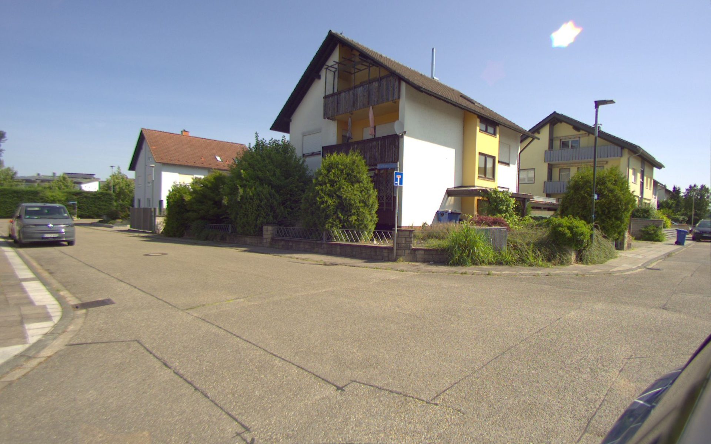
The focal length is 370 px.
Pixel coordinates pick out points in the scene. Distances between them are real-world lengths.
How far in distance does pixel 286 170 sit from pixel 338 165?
6026mm

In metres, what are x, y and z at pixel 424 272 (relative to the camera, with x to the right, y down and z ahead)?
(1.92, 1.38, 9.60)

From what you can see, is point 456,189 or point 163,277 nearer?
point 163,277

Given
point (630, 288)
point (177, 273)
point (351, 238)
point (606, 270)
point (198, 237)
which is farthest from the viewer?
point (198, 237)

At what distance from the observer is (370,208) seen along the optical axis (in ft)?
49.8

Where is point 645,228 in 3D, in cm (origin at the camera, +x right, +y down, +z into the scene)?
(2061, 68, 2569)

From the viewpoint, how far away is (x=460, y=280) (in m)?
8.49

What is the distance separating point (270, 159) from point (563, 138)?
29197mm

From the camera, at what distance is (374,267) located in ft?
35.2

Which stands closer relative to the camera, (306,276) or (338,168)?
(306,276)

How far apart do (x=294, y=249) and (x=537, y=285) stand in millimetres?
9864

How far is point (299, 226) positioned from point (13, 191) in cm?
5595

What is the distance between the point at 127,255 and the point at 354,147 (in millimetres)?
11045

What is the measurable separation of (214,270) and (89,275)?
2.84 m

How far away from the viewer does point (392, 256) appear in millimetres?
11945

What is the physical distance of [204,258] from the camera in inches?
480

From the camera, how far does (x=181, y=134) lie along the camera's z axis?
47.2 metres

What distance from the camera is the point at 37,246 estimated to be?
53.1ft

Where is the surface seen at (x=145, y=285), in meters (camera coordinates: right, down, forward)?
(-4.19, 1.34, 7.51)

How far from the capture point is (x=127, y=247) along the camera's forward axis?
16.2 m

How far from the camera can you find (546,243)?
38.0ft

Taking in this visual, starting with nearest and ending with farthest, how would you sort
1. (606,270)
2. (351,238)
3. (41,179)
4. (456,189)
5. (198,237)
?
(606,270) → (351,238) → (456,189) → (198,237) → (41,179)

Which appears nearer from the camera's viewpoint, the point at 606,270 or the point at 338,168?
the point at 606,270
